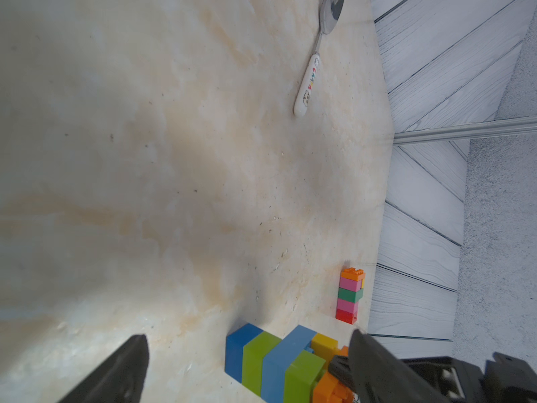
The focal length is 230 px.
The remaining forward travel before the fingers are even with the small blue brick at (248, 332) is 7.4cm.
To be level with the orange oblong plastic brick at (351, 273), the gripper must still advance 27.5cm.
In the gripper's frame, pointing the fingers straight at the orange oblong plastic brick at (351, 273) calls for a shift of 20.5cm to the right and 20.2cm down.
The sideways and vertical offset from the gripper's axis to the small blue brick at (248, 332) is 0.4cm to the right and 9.2cm down.
